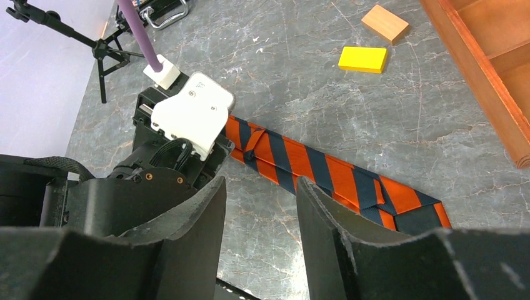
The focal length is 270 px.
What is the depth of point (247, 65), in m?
0.41
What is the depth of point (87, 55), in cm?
72.7
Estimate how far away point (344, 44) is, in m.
0.34
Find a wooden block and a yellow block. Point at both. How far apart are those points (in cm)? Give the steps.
Wooden block: pixel (380, 20), depth ≈ 30.9 cm
Yellow block: pixel (363, 59), depth ≈ 30.9 cm
Offset across the image ≈ 5.0 cm
Depth offset = 30.9 − 30.9 = 0.0 cm
Total distance = √(offset across the image² + depth offset²) = √(5.0² + 0.0²) = 5.0 cm
